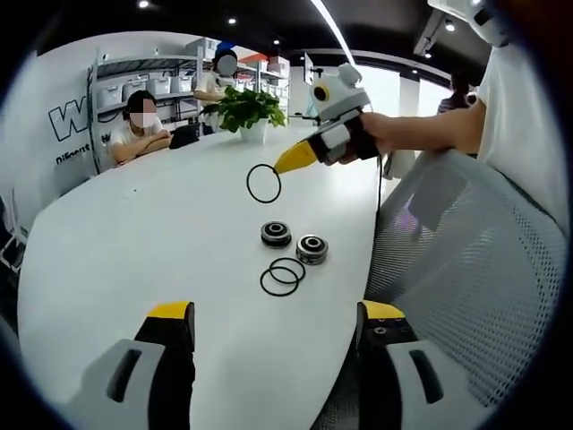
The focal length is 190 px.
the spot at pixel column 229, row 374 distance from viewpoint (inches):
5
nearer of the spot at pixel column 343, row 96 and the spot at pixel column 382, row 76:
spot at pixel column 343, row 96
camera range to the spot at pixel column 392, row 107 (inches):
154
nearer to lens (the spot at pixel column 341, row 357 / the spot at pixel column 312, row 201):
spot at pixel column 341, row 357
the spot at pixel column 311, row 331 z distance from camera (inches):
6
est. distance the spot at pixel column 382, row 76 to the spot at pixel column 311, row 331 (inches):
234
